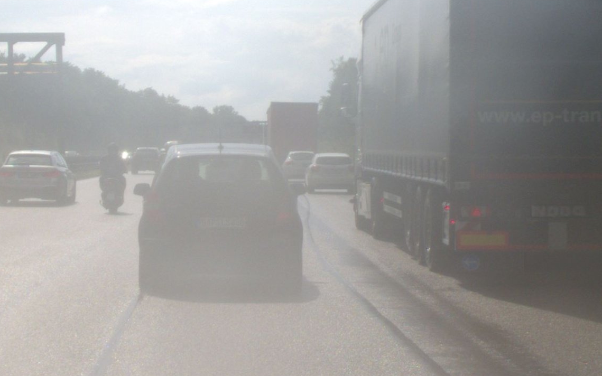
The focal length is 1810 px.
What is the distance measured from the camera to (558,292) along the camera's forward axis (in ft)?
63.4

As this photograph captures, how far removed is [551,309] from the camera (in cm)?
1726

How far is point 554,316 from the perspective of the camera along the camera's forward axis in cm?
1649

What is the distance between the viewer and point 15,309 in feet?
54.0

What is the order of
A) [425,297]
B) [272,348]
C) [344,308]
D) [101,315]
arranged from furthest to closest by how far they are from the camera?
[425,297] → [344,308] → [101,315] → [272,348]

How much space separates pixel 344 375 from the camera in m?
12.0

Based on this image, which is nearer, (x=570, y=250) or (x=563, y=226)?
(x=570, y=250)

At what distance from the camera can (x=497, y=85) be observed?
1909cm

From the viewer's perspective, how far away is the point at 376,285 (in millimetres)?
19708

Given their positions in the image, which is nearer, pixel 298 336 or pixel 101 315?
pixel 298 336

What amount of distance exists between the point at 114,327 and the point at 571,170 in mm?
6145

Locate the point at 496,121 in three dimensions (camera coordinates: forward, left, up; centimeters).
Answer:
(1941, -209, 70)

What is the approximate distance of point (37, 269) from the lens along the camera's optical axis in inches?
883

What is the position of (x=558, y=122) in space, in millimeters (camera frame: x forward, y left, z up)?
(19365, -2737, 698)

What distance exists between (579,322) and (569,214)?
3752 mm

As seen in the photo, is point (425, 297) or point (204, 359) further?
point (425, 297)

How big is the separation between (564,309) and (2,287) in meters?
6.06

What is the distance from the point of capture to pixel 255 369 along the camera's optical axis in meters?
12.4

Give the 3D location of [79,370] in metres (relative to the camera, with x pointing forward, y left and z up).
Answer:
(12.35, 1.52, -1.24)

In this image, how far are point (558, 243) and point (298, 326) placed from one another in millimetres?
4900

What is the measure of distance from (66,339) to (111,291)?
188 inches

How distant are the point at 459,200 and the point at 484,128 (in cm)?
87

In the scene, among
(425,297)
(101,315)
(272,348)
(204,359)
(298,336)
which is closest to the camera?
(204,359)
